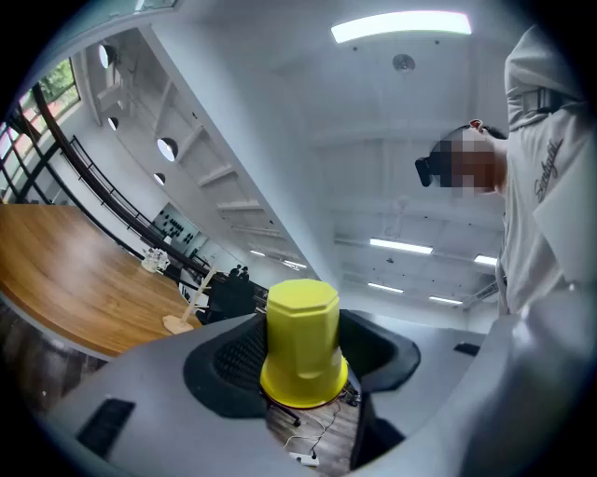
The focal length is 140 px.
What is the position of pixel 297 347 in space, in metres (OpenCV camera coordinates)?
(-0.001, 0.069, 0.076)

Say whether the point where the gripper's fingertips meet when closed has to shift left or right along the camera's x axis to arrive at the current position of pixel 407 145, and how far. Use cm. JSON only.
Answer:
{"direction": "right", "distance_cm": 172.2}

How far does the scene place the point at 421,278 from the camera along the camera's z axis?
3.90 m

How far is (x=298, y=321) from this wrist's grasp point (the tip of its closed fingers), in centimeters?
3.4

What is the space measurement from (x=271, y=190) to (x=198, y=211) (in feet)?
18.58

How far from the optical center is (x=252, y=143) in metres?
1.55

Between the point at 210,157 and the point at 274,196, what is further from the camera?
the point at 210,157

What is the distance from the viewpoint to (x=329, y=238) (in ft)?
13.16

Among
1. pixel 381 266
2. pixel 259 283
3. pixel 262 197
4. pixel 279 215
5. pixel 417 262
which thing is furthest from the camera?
pixel 259 283

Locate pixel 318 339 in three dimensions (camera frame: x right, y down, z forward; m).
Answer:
(0.012, 0.064, 0.078)

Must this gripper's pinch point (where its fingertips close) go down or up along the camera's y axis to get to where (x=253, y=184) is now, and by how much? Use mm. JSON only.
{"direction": "up", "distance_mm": 775}

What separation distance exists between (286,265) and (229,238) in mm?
3482

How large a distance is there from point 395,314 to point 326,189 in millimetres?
5367

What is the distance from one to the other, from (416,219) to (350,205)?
62.41 inches

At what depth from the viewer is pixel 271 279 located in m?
6.62

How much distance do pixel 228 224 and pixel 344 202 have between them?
6160 mm

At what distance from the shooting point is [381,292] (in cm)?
528.6

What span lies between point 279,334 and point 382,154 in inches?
112.70

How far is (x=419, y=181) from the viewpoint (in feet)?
6.62

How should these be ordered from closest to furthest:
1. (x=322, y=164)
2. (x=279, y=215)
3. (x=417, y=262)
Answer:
1. (x=279, y=215)
2. (x=322, y=164)
3. (x=417, y=262)

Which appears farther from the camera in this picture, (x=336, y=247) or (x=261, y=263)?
(x=261, y=263)

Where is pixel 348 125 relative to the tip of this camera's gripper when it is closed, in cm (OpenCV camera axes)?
(79.5, -193.2, 175.4)

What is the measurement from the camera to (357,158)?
7.540 feet

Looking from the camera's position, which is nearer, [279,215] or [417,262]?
[279,215]

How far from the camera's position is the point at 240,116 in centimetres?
131.5

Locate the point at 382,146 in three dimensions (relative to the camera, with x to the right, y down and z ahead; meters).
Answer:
(1.400, -1.561, 1.904)

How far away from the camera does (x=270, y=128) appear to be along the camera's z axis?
173.9cm
